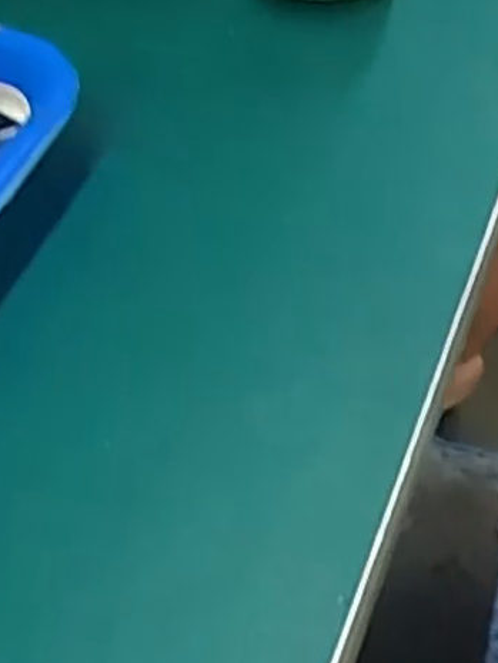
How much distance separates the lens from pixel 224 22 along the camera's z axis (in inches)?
13.69

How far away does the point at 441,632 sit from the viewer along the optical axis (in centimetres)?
44.4

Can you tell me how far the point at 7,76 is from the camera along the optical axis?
315 mm

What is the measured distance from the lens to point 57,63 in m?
0.31

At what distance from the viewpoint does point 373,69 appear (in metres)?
0.34

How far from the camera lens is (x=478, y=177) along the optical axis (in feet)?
1.16

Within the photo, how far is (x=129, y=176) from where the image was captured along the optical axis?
12.71 inches
